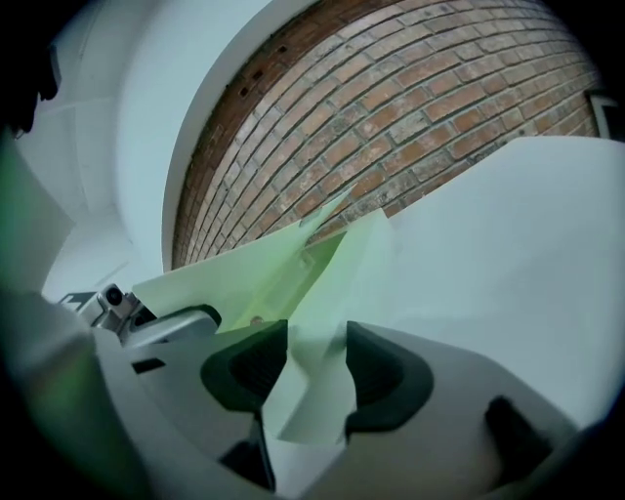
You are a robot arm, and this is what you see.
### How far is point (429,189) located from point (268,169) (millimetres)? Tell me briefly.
~518 millimeters

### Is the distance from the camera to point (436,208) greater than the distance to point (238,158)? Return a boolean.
False

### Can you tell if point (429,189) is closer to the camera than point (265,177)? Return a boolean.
True

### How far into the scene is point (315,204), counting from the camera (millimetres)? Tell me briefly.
Approximately 477 millimeters.

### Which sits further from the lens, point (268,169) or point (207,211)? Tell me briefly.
Probably point (207,211).

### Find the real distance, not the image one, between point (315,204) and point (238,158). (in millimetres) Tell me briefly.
Roughly 357 millimeters.

